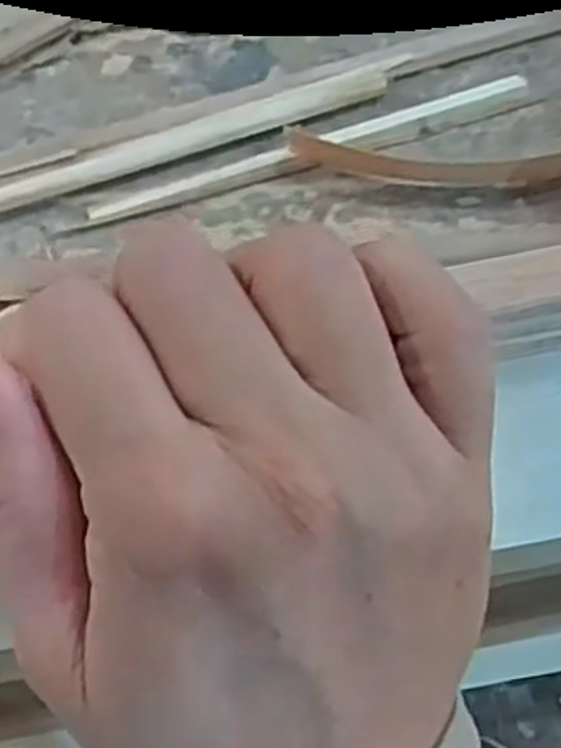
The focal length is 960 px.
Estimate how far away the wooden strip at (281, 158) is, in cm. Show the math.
Endpoints: (89, 223), (528, 85)
True size ≈ 28.0 cm
Apparent size = √((528 - 89)² + (223 - 85)²) = 460 px
Distance from the camera = focal length · true size / apparent size = 960 · 28.0 / 460 = 58.4 cm
